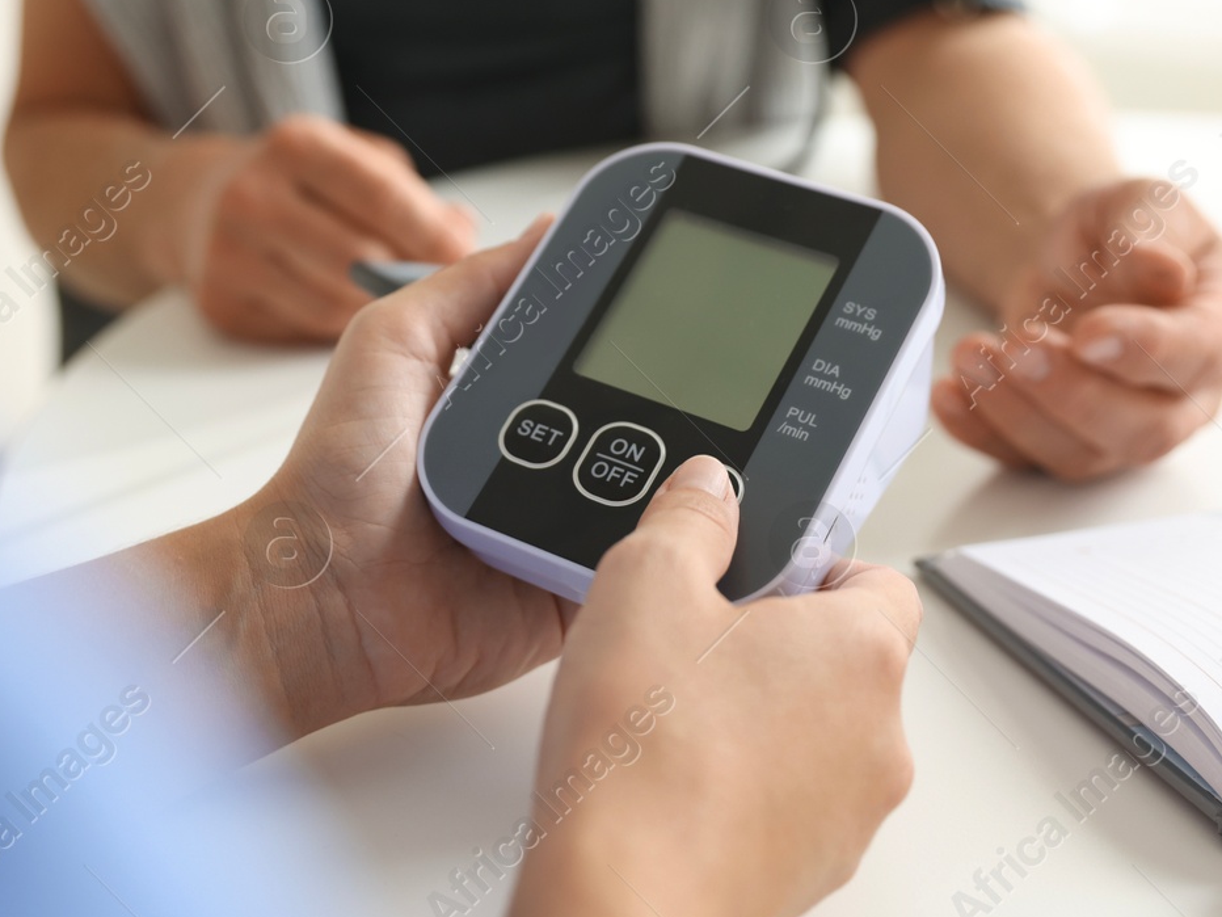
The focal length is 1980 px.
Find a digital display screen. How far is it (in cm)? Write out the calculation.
Location: (707, 318)
Endpoints: (589, 379), (829, 255)
Size in the image = √((829 - 589)² + (379 - 255)²) = 270 px
Physical size ≈ 7.1 cm
Depth = focal length · physical size / size in the image = 1980 · 7.1 / 270 = 52.1 cm
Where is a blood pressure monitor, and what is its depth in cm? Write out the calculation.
Location: (692, 373)
Endpoints: (424, 486), (935, 264)
Size in the image = √((935 - 424)² + (486 - 264)²) = 557 px
Physical size ≈ 14.5 cm
Depth = focal length · physical size / size in the image = 1980 · 14.5 / 557 = 51.5 cm
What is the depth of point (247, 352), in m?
0.699
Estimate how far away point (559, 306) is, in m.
0.535
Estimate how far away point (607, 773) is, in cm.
40.7
